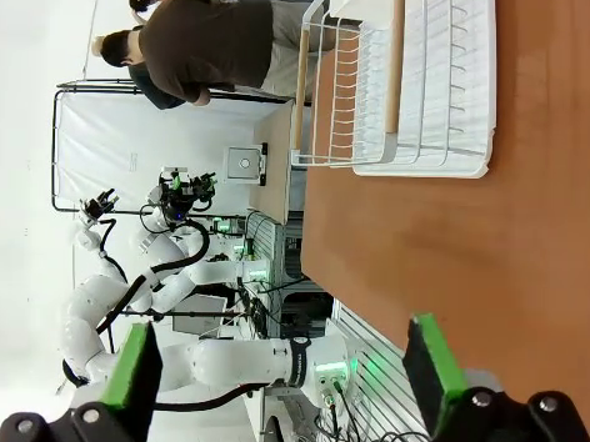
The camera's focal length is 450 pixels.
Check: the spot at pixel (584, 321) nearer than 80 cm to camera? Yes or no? Yes
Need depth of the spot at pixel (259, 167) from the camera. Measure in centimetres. 274.8 cm
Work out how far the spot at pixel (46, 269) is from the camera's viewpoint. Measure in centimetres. 427.0 cm
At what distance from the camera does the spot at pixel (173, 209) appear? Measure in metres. 1.220 m
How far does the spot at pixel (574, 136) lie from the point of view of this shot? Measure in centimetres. 38.1 cm
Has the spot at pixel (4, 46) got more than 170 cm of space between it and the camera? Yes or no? Yes
